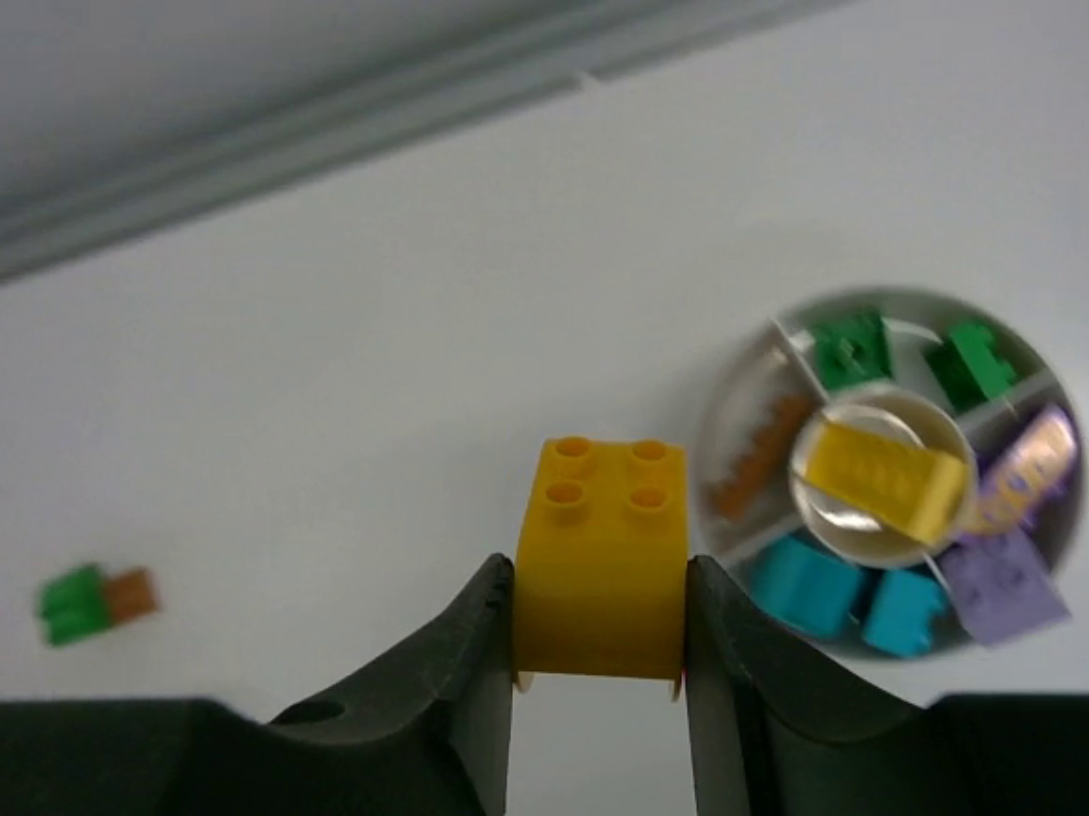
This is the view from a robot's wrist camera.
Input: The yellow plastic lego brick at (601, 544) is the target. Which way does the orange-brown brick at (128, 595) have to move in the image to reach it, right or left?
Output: right
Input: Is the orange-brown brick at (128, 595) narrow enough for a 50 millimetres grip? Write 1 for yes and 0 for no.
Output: 1
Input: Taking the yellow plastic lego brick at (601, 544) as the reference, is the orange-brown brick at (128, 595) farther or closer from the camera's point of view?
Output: farther
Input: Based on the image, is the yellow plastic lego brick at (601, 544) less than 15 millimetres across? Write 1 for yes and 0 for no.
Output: 0
